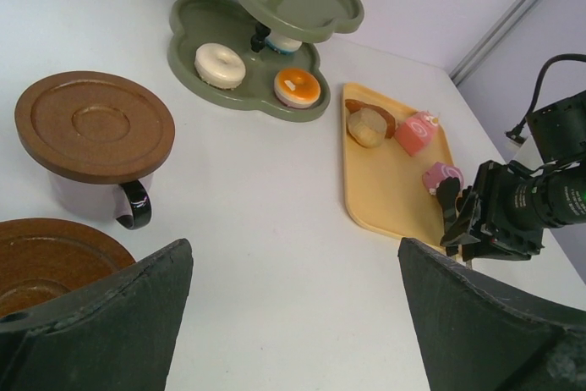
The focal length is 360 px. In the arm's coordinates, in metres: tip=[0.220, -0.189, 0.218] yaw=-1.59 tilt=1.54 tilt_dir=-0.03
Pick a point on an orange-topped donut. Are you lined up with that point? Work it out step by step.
Orange-topped donut: at (296, 82)
Going straight down, the gripper lands at: (186, 367)
Error right in the picture ≈ 0.078 m
Error up in the picture ≈ 0.399 m
Picture right, in the arm's axes = (cos(yaw), sin(yaw)) = (cos(-1.59), sin(-1.59)) = (-0.019, -1.000)
Picture up, in the arm's axes = (-sin(yaw), cos(yaw)) = (1.000, -0.019)
Move = error right × picture right + error up × picture up = 0.078 × (-0.019, -1.000) + 0.399 × (1.000, -0.019) = (0.398, -0.086) m
Target = tip + move = (0.220, -0.189) + (0.398, -0.086) = (0.618, -0.275) m
Length of the move = √(0.398² + (-0.086)²) = 0.407 m
Lined up (within 0.02 m)? 0.407 ≥ 0.02, so no
